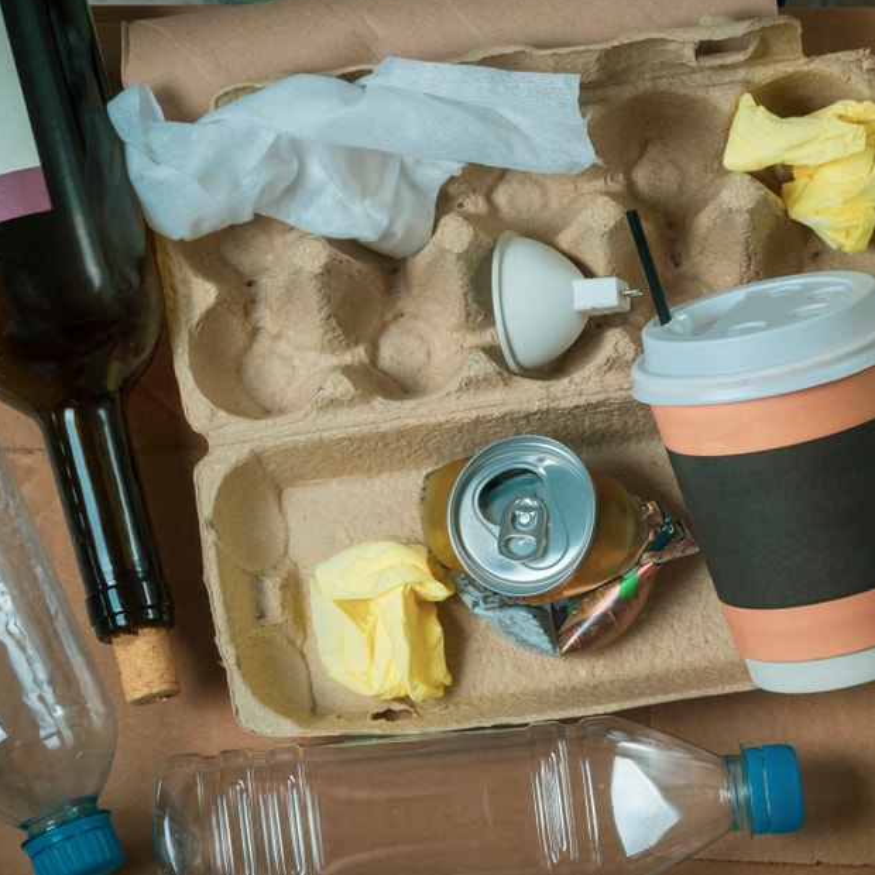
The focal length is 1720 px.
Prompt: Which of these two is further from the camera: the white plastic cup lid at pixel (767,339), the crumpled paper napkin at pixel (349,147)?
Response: the crumpled paper napkin

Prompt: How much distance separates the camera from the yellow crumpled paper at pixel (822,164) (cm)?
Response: 62cm

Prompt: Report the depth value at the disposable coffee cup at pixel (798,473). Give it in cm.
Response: 55cm

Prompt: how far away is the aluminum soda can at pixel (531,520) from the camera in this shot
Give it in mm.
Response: 597mm

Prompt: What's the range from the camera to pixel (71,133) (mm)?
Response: 609mm

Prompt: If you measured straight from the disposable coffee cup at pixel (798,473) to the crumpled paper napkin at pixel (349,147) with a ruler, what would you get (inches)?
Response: 8in

